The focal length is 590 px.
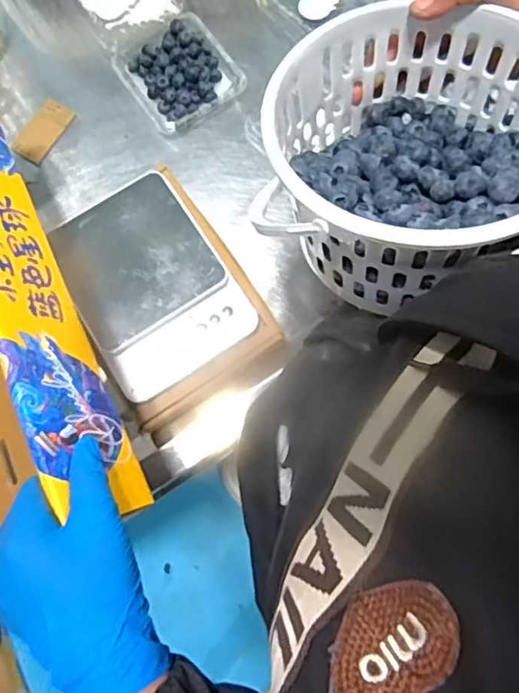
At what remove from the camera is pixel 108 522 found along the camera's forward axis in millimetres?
337

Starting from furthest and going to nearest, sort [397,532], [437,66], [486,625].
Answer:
[437,66] → [397,532] → [486,625]

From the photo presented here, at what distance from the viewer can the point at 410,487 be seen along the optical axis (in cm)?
20.5

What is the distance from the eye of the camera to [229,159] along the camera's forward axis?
0.650 m

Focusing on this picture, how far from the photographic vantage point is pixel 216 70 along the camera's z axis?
25.22 inches

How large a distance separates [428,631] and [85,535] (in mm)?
210

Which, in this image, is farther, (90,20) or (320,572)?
(90,20)

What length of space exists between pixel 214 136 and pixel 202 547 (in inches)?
40.13

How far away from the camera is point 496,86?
0.361m

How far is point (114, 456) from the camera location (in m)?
0.395

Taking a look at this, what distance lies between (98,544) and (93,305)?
0.841ft

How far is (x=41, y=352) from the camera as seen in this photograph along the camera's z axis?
0.389m

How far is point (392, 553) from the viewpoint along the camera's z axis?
198 mm

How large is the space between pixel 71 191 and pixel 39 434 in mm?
367

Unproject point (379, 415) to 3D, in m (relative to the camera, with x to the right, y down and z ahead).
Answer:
(0.046, 0.026, 0.236)

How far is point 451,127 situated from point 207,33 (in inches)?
15.46

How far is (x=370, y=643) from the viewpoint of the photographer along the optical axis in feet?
0.608

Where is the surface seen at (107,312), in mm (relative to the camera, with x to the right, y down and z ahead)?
(-138, -33, 534)

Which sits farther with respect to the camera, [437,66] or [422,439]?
[437,66]

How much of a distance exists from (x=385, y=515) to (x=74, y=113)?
2.011 ft

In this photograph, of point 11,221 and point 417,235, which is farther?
point 11,221

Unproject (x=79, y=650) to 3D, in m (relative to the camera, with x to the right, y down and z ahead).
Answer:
(-0.090, 0.149, 0.313)

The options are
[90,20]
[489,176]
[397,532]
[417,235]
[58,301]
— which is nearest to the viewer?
[397,532]
